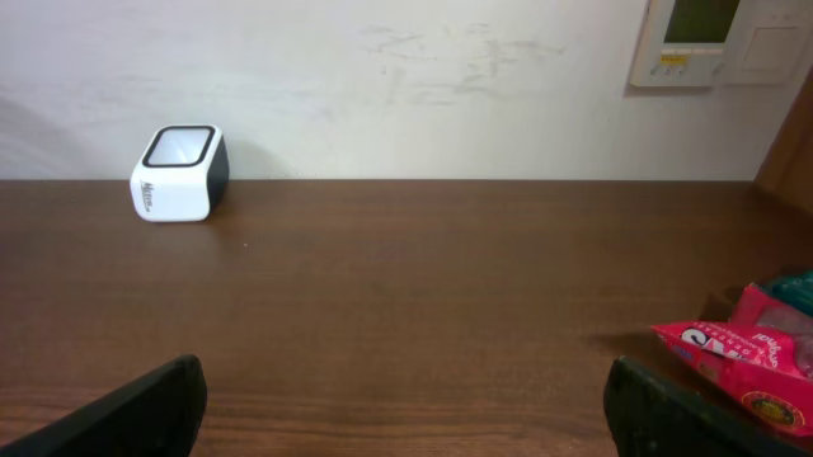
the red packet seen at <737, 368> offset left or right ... 21.9 cm to the right
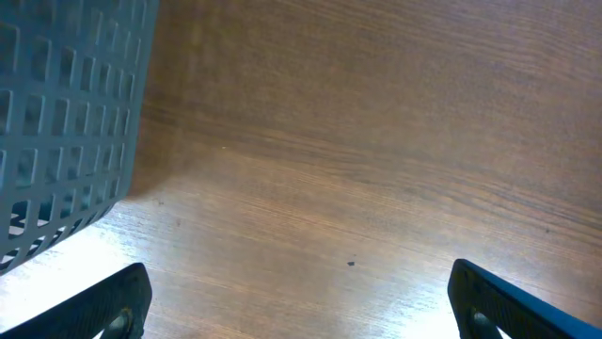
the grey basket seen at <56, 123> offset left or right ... 17.9 cm to the left
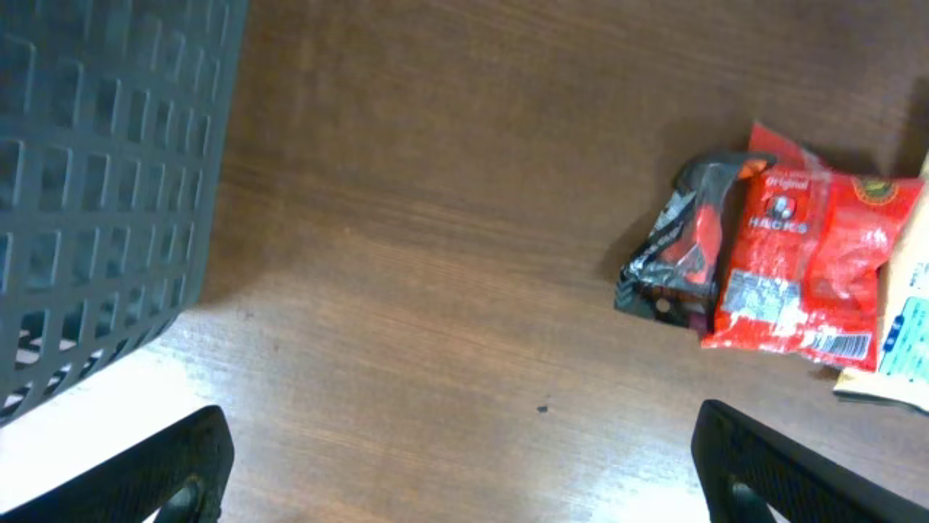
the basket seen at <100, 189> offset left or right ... 18.4 cm to the left
